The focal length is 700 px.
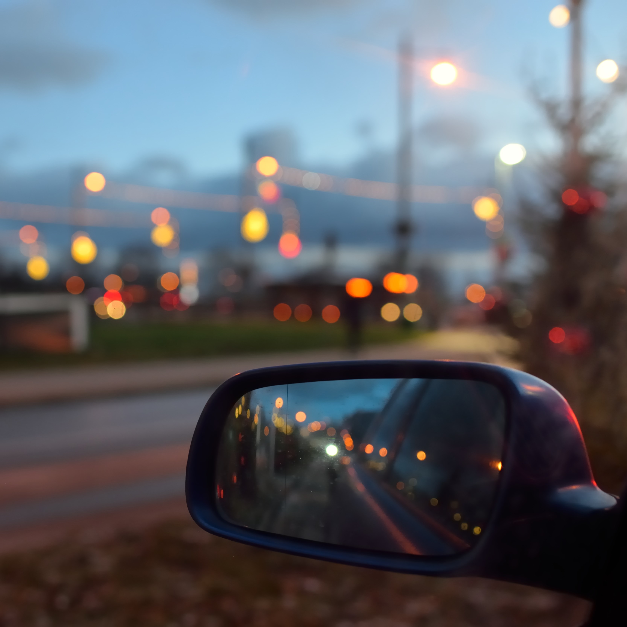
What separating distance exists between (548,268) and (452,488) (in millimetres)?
4049

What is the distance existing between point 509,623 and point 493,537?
3077mm

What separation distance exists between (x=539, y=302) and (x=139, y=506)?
404 centimetres

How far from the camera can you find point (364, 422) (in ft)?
5.29

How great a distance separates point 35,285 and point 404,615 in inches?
1735

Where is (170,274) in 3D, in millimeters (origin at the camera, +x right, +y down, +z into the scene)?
(-14580, -3955, 71688)

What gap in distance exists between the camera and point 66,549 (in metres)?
5.03

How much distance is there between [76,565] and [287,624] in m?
1.66

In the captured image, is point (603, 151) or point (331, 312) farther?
point (331, 312)

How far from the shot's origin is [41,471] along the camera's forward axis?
8.36m

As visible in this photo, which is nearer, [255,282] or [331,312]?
[331,312]

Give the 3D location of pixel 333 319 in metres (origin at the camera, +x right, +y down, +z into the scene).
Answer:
(1.20, 0.37, 41.25)

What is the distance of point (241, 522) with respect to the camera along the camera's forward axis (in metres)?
1.65

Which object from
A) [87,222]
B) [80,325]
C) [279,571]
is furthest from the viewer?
[87,222]

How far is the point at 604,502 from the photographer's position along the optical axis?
4.13 ft

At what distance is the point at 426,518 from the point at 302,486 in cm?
30

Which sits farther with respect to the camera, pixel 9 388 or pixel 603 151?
pixel 9 388

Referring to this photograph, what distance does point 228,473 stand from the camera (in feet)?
5.43

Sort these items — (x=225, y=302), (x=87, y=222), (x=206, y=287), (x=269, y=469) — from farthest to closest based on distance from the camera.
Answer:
(x=206, y=287)
(x=225, y=302)
(x=87, y=222)
(x=269, y=469)

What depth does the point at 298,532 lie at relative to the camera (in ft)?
5.34

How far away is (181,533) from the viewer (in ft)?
17.7

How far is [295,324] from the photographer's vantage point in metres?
36.6

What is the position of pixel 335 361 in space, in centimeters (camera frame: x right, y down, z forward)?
(5, 12, 176)
